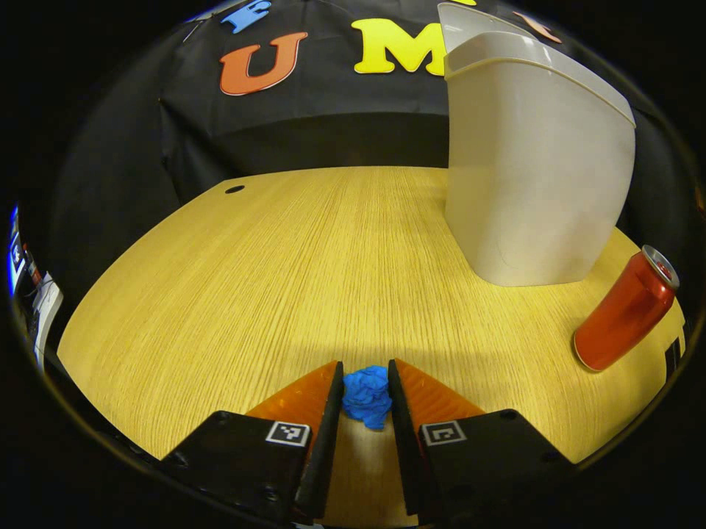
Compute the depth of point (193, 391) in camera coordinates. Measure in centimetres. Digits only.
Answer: 13.0
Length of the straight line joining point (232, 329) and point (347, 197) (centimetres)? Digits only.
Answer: 31.9
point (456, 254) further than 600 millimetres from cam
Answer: no
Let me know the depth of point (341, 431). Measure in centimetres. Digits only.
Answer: 11.3
